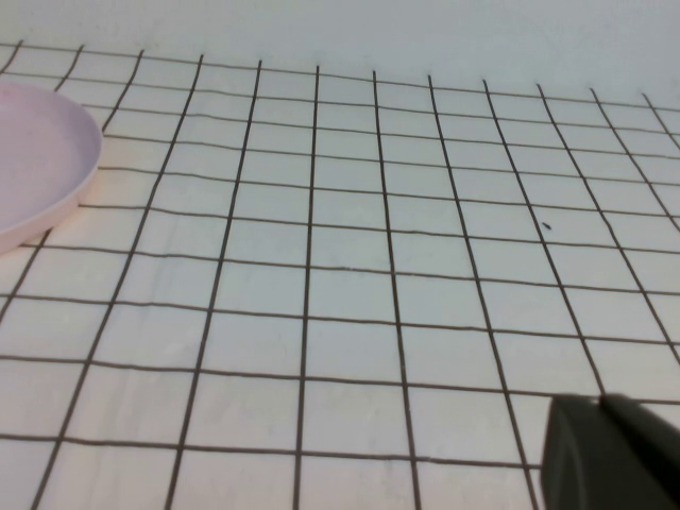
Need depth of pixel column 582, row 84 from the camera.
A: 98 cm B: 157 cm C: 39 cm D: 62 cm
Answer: D
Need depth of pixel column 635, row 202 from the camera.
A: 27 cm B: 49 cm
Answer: B
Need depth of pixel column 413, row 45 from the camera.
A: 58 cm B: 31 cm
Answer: A
